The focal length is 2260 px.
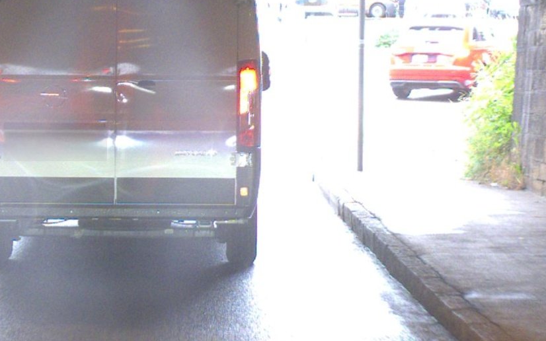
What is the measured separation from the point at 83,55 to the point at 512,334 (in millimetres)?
4795

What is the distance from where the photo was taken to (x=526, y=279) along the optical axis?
14081 millimetres

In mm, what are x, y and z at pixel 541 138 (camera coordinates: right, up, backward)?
(2722, 326, -23095)

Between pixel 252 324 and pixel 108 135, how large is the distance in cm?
280

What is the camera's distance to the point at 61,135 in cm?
1526

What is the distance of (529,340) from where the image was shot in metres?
11.2

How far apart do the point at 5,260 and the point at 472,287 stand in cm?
333

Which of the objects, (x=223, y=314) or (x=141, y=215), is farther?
(x=141, y=215)

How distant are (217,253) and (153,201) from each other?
564 mm

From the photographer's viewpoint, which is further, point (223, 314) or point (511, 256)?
point (511, 256)

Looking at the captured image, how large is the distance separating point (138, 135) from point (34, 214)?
879mm

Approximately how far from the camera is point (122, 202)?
15.3m

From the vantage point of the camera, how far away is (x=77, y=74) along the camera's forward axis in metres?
15.2

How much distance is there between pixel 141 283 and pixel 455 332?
3.15m

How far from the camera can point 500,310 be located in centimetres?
1278

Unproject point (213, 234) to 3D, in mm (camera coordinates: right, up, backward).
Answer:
(-412, -436, -15656)

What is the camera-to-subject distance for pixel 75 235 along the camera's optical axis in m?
16.1

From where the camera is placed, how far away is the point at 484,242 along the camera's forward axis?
16815 mm

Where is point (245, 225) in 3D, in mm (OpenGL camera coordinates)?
(-183, -367, -15251)

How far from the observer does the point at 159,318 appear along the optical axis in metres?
13.3
